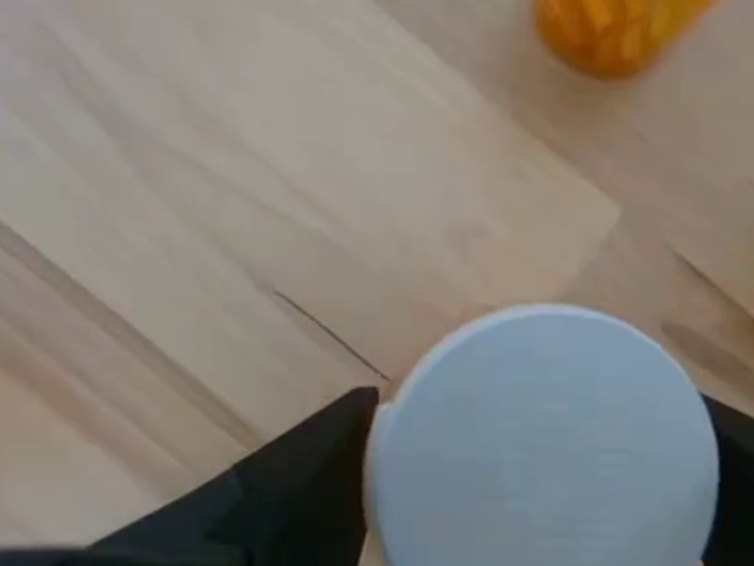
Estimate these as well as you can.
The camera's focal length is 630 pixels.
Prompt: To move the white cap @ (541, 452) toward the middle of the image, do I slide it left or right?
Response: Left.

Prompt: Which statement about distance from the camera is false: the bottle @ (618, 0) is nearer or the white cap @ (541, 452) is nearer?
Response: The bottle is nearer.

